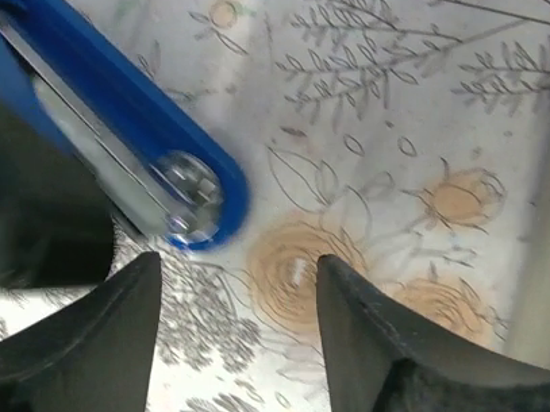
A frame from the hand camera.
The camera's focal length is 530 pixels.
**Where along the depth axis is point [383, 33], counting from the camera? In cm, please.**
~15.1 centimeters.

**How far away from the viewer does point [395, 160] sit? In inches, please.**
~6.2 inches.

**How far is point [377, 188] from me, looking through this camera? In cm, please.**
~16.1 centimeters.

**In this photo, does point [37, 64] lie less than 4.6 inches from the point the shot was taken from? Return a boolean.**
False

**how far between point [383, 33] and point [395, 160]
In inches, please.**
~1.4 inches.

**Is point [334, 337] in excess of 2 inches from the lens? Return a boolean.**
True

